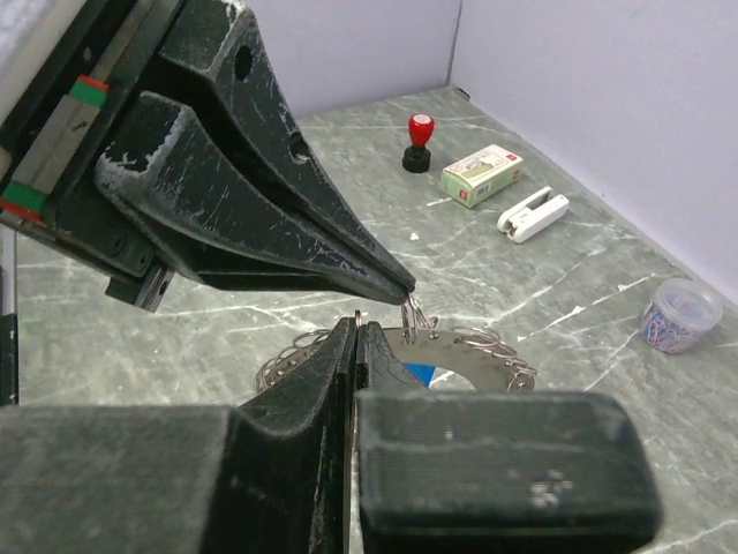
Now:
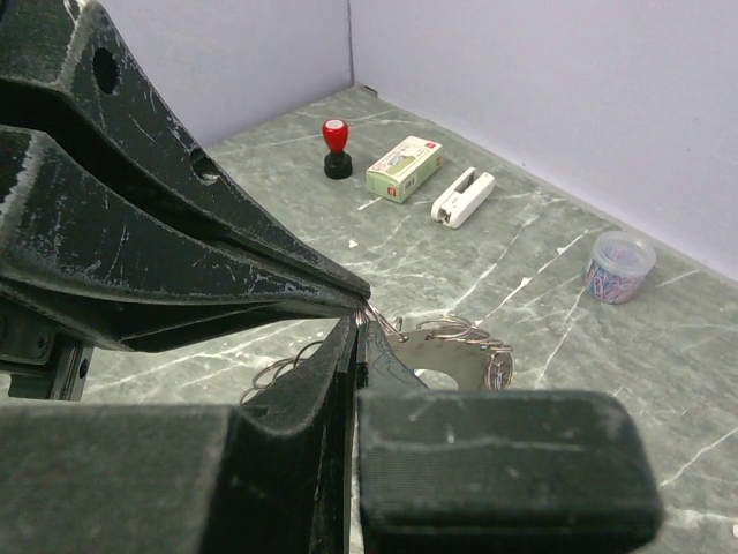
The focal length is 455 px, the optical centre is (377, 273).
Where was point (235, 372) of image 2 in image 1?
[279, 330]
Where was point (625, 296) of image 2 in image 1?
[680, 347]
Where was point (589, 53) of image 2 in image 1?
[699, 93]
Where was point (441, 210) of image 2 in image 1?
[507, 222]
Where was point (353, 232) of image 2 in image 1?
[417, 226]
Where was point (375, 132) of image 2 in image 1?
[459, 134]
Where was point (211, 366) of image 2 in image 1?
[259, 320]
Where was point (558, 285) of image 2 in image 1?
[611, 321]
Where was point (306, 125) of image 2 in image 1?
[394, 115]
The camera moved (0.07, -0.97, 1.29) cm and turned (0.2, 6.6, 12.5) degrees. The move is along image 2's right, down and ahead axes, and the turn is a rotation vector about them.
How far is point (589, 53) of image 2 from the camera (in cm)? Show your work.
In image 1: (699, 93)
Lens distortion: small
Corrected for the turn = (699, 93) rotated by (-0.2, -6.6, -12.5) degrees = (584, 51)
Parallax in x = 584 - 589 = -5 px, too small to triangulate
Depth by eye ~ 52.3 cm
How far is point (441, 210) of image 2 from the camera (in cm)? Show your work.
In image 1: (507, 222)
Lens distortion: small
Corrected for the turn = (507, 222) rotated by (-0.2, -6.6, -12.5) degrees = (439, 204)
Parallax in y = 204 - 210 = -6 px, too small to triangulate
Depth by eye ~ 56.5 cm
